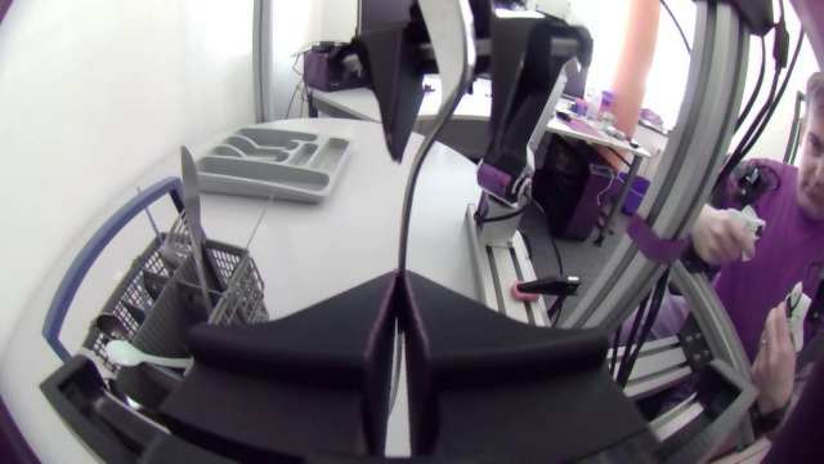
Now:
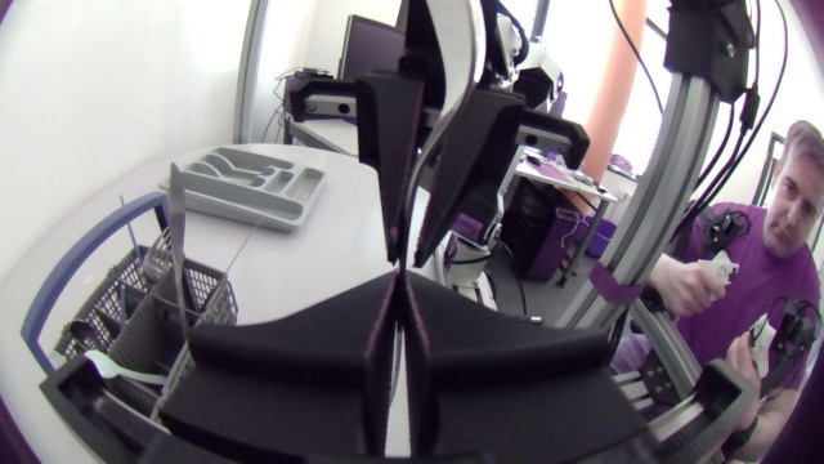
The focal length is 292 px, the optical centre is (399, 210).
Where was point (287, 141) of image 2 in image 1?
[312, 114]
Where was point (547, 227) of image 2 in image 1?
[582, 184]
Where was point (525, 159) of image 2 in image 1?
[556, 115]
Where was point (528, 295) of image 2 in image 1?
[565, 256]
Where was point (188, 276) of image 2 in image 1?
[212, 256]
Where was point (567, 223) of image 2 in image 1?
[601, 179]
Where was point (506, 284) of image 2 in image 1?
[543, 243]
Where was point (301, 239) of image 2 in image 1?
[329, 208]
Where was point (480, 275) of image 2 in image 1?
[515, 234]
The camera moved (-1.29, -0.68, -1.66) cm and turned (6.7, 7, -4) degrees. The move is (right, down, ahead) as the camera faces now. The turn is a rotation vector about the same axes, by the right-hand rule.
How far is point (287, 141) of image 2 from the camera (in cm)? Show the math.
In image 1: (312, 114)
Lens distortion: too large to triangulate
Estimated depth: about 154.3 cm
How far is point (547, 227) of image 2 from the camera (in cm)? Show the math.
In image 1: (582, 184)
Lens distortion: too large to triangulate
Estimated depth: about 162.4 cm
